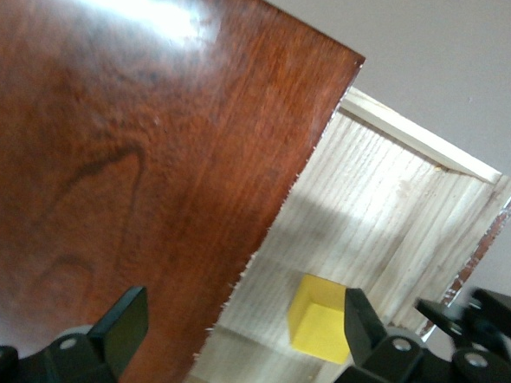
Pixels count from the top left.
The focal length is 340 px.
viewer distance to the block at [314, 315]: 0.277 m
claw alignment to the block at [314, 315]: 0.050 m to the right, then 0.061 m down
